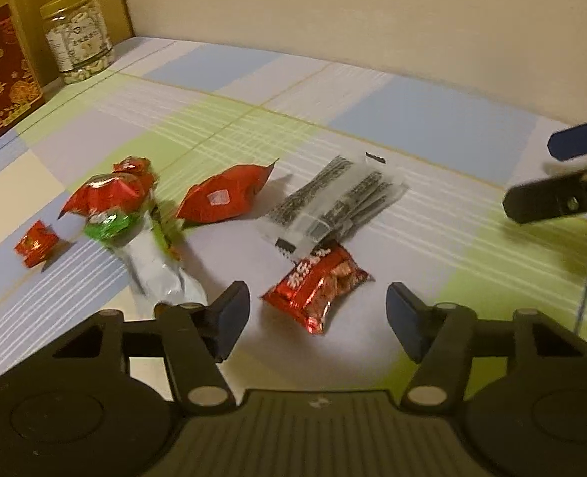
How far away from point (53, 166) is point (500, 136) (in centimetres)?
41.5

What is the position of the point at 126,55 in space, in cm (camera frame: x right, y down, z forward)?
(-27.5, -28.4, 50.9)

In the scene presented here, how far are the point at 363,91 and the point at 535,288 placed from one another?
24.0 cm

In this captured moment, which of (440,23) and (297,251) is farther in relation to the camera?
(440,23)

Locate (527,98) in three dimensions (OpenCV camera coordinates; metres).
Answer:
(0.211, -0.123, 0.274)

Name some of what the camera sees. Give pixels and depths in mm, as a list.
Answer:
- tiny red candy (36, 245): 223 mm
- red pillow packet (222, 199): 222 mm
- small red snack packet (315, 295): 175 mm
- checked tablecloth (428, 122): 281 mm

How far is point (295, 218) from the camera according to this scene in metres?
0.201

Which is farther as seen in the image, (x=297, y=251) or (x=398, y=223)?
(x=398, y=223)

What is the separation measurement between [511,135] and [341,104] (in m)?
0.150

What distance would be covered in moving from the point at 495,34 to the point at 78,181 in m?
0.391

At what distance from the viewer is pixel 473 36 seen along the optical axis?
0.885ft

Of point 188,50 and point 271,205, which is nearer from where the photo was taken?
point 271,205

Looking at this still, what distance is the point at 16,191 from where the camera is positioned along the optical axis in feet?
0.999

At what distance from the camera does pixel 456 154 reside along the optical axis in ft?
0.819

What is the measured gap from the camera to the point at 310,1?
0.348 m

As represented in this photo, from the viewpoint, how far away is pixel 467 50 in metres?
0.283

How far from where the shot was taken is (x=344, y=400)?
2.49 inches

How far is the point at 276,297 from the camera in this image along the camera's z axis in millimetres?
181
